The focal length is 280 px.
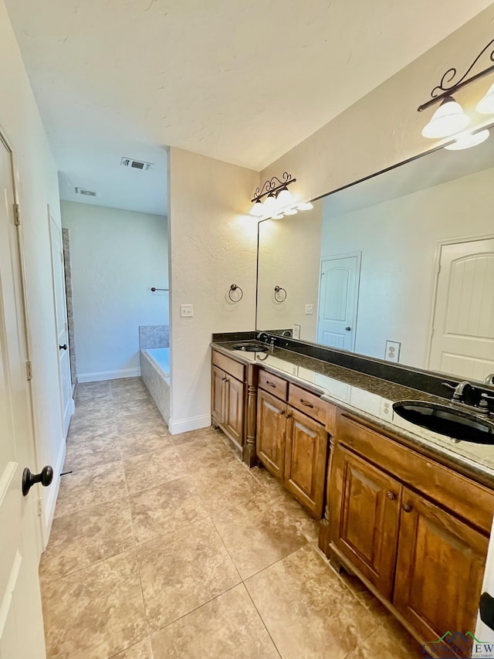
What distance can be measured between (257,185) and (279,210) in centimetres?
52

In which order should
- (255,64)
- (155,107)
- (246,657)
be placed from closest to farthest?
(246,657)
(255,64)
(155,107)

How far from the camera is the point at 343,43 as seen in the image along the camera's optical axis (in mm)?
1429

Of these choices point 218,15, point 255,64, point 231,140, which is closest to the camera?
point 218,15

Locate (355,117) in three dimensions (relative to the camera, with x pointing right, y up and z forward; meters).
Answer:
(0.72, 1.41, 1.86)

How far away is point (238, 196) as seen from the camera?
2.84m

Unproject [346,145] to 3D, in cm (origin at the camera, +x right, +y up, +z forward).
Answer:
(69, 129, 196)

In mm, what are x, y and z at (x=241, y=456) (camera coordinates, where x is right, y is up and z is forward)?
(-50, -1097, 2414)

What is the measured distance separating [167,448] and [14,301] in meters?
1.97

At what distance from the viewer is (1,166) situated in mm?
945

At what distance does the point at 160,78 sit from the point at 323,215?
1.41 meters

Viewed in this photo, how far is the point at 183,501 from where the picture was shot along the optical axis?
75.7 inches

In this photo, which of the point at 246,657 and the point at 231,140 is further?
the point at 231,140

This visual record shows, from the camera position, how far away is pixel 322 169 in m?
2.19

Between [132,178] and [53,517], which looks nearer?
[53,517]

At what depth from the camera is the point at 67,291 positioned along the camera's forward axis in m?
3.56

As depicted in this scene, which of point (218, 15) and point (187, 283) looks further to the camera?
point (187, 283)

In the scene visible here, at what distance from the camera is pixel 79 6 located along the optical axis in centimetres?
126

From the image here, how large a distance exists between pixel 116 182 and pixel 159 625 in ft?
12.4

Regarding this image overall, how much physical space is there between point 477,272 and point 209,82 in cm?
186

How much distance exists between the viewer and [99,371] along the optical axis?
14.2ft

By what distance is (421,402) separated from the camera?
1.39m

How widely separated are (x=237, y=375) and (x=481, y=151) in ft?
6.65
